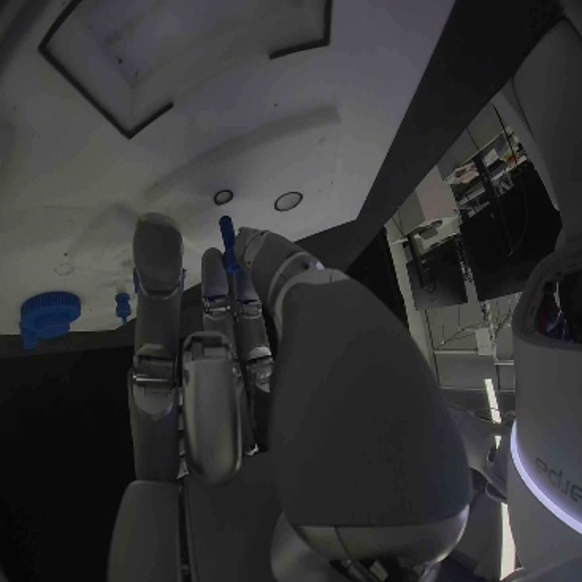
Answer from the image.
Comparing how far the spot at (433, 351) and the spot at (191, 178) are from the camera, the farther is the spot at (433, 351).
In camera coordinates, the spot at (224, 118) has a depth of 82 millimeters.
In camera coordinates, the spot at (427, 135) has a depth of 134 millimeters.
